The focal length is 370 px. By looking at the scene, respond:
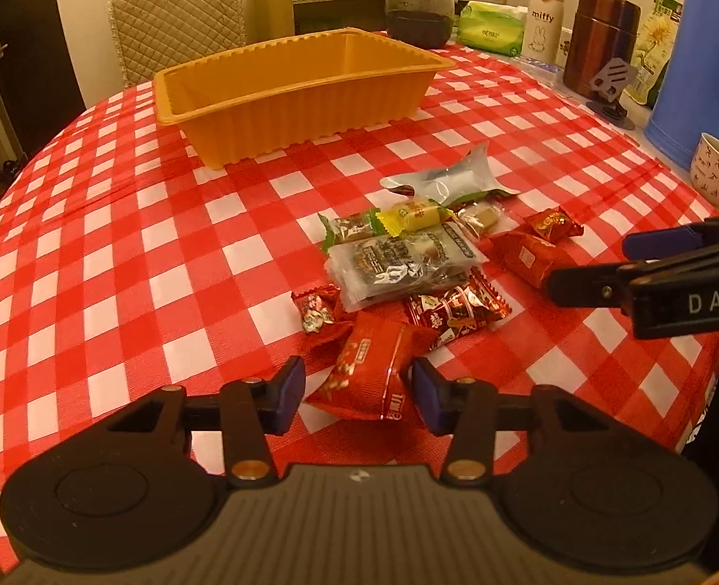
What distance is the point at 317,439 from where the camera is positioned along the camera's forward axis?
16.0 cm

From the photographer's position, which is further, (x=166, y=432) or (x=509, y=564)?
(x=166, y=432)

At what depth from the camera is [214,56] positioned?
0.353m

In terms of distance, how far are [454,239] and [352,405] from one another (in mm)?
121

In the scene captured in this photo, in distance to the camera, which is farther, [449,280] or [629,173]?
[629,173]

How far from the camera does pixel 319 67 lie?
0.415m

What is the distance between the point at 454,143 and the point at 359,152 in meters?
0.094

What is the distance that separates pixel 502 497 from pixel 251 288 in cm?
19.0

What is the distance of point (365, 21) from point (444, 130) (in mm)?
1350

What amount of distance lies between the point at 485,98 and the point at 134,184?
416 mm

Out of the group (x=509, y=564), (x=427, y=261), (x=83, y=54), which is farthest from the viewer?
(x=83, y=54)

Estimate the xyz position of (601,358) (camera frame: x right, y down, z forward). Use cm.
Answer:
(14.4, 4.1, 18.2)

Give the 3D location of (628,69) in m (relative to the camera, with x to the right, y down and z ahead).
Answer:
(0.402, -0.322, 0.358)

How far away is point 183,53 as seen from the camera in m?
0.892

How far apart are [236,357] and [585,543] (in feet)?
0.587

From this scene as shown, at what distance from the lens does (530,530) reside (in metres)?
0.043

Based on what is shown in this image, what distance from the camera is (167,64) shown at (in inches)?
34.87

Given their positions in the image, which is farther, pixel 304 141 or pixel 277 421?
pixel 304 141

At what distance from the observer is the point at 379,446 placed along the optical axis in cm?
15.8

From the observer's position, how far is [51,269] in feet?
0.731

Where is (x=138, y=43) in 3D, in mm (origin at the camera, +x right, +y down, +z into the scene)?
(-685, -755, 782)

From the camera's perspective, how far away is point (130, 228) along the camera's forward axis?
0.250 metres

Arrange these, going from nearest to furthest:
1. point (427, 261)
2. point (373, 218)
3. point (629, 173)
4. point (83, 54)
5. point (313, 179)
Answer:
point (427, 261)
point (373, 218)
point (313, 179)
point (629, 173)
point (83, 54)
